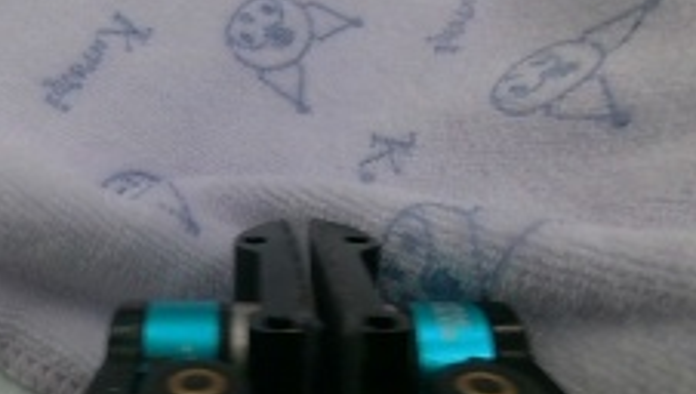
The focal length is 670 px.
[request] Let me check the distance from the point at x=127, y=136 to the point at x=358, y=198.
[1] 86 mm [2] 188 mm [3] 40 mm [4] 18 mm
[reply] [3]
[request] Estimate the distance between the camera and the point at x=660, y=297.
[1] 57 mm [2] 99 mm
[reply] [2]
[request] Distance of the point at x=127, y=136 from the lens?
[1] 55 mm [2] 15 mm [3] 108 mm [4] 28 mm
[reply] [3]
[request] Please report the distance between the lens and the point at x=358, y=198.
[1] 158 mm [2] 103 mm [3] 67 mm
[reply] [2]
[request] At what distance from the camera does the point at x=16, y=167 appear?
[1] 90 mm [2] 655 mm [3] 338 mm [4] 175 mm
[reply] [1]
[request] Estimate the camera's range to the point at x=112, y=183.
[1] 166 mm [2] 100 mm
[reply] [2]
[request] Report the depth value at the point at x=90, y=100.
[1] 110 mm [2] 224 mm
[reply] [1]
